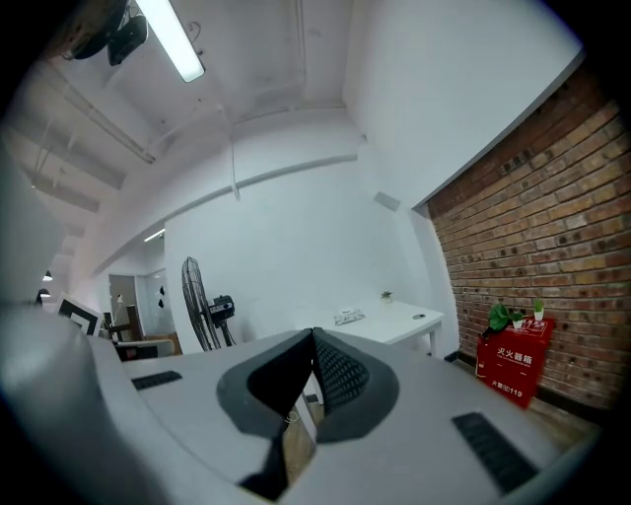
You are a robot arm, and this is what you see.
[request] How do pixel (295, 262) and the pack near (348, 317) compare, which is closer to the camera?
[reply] the pack near (348, 317)
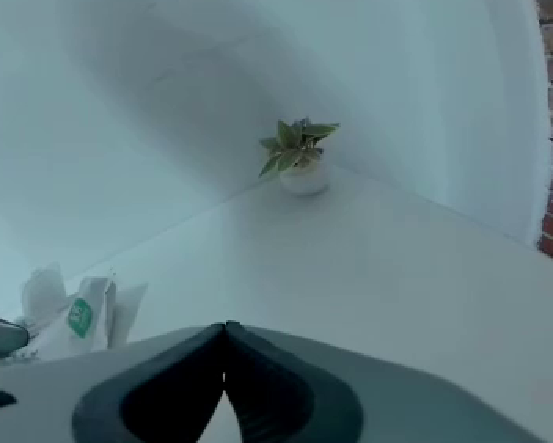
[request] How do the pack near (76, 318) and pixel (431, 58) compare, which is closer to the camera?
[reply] the pack near (76, 318)
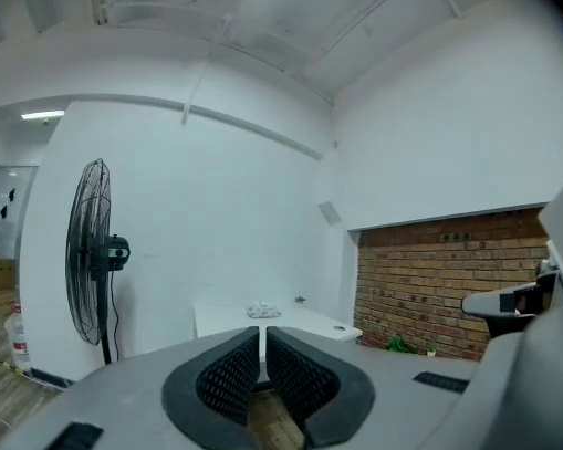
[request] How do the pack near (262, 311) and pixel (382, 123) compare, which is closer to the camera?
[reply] the pack near (262, 311)
